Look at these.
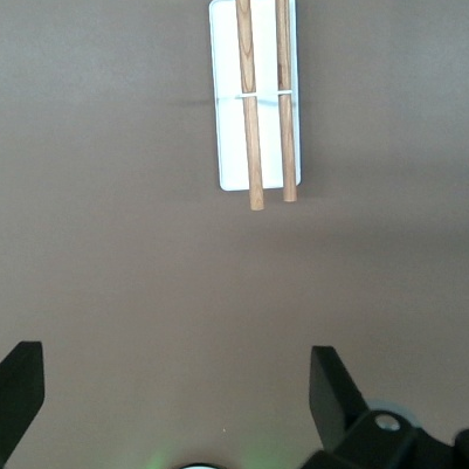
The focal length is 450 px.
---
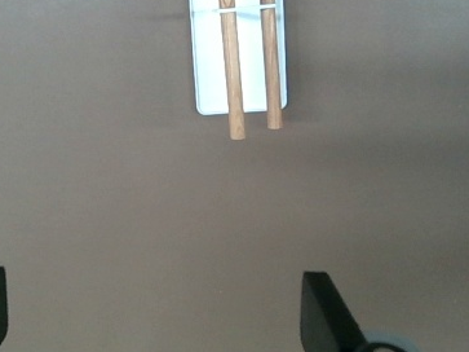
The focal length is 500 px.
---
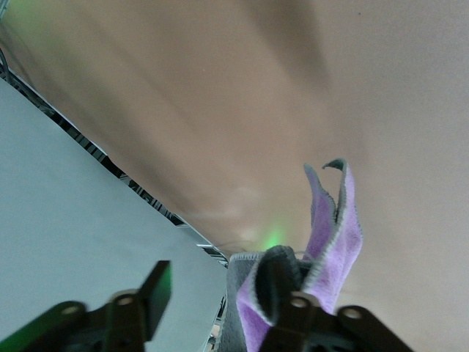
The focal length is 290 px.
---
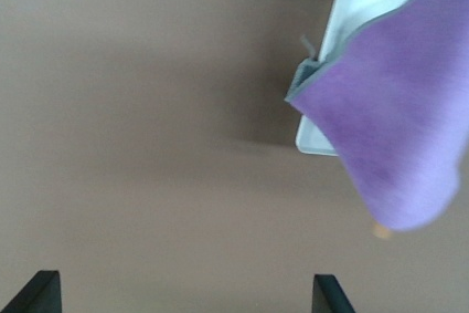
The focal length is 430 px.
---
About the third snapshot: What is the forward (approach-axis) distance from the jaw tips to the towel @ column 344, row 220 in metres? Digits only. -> 0.027
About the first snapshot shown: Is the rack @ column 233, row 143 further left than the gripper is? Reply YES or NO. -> NO
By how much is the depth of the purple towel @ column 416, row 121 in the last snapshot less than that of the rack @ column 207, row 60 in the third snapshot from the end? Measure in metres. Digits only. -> 0.289
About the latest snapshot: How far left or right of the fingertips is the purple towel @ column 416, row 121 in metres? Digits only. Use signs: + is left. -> -0.143
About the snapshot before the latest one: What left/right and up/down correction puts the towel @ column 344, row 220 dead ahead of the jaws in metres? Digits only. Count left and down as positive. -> [-0.082, -0.032]
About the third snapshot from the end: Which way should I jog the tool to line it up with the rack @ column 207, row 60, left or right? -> right
